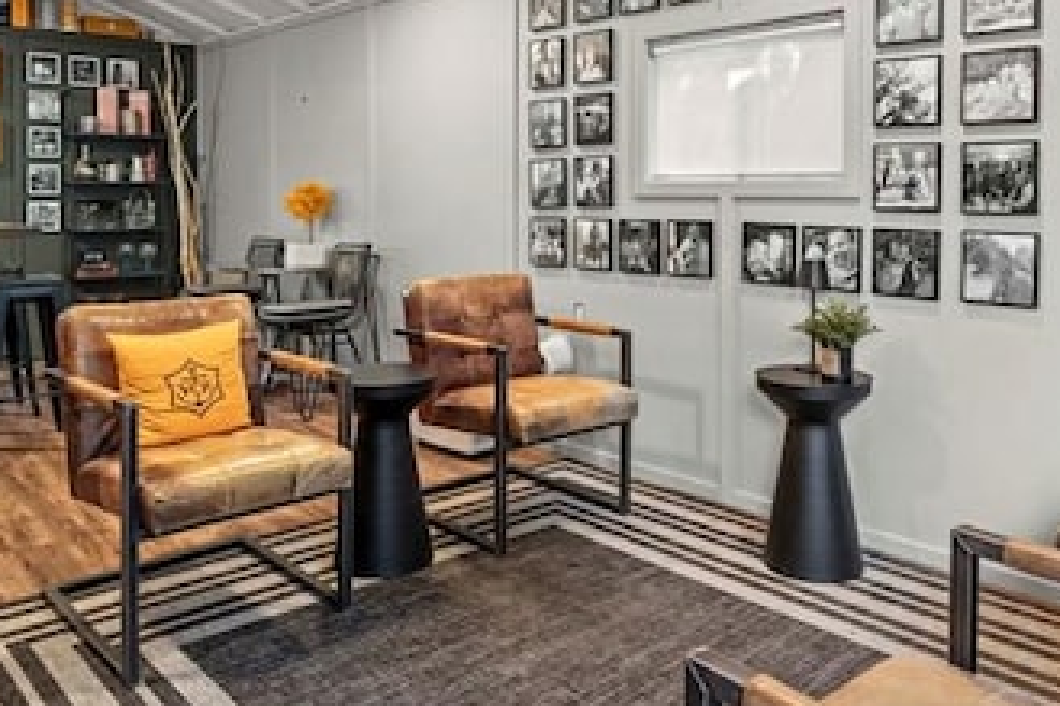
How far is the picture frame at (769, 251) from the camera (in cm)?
392.5
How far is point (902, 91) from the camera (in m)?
3.46
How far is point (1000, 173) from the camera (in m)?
3.22
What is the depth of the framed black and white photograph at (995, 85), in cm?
321.3
